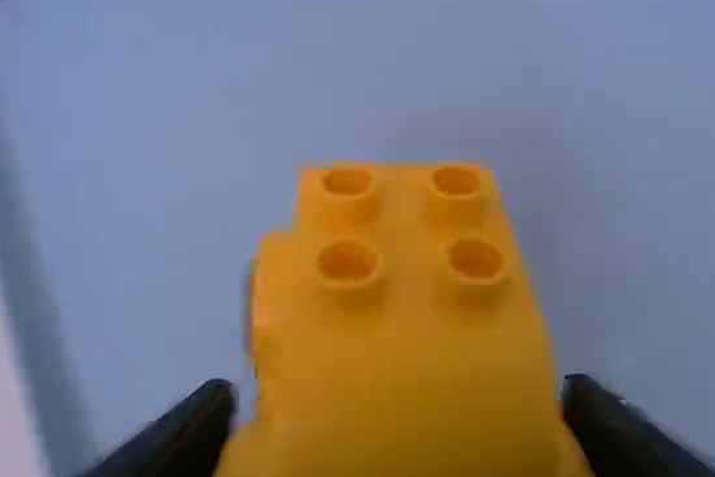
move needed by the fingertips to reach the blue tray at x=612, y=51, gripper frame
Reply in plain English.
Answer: It's 7 cm to the right, 5 cm up and 11 cm forward.
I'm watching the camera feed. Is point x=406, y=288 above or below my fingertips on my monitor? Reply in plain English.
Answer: In the photo, point x=406, y=288 is above the fingertips.
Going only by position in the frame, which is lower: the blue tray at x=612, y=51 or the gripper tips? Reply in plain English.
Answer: The gripper tips are lower in the frame.
